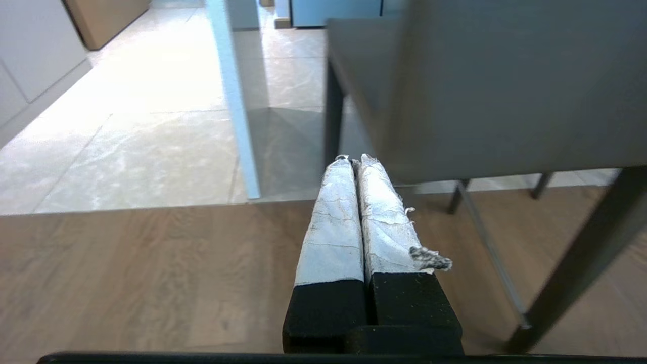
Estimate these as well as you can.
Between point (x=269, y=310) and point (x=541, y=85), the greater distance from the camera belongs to point (x=269, y=310).
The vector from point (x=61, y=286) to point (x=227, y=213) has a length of 47cm.
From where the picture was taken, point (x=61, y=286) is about 85cm away.
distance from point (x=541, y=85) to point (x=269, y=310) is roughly 74cm
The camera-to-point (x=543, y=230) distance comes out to 100cm.
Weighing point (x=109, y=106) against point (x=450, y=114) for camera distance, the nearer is point (x=450, y=114).
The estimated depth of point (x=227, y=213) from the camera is 104cm.
